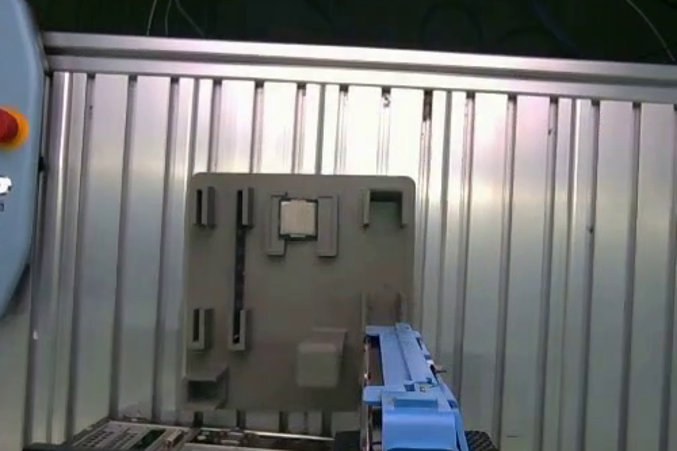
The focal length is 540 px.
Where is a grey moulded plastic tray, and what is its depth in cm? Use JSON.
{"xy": [299, 260], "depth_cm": 49.5}
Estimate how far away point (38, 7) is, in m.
1.353
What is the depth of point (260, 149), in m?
0.507
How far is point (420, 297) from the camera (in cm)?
50.7
